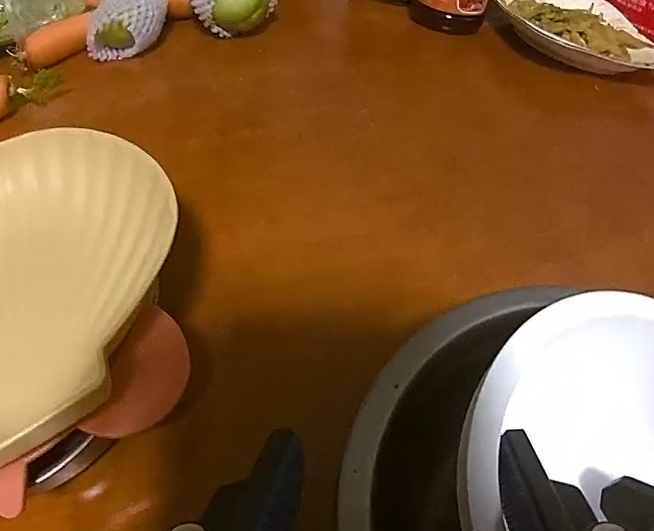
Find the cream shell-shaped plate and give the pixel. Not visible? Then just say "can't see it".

(9, 277)

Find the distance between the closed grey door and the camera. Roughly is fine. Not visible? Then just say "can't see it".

can't see it

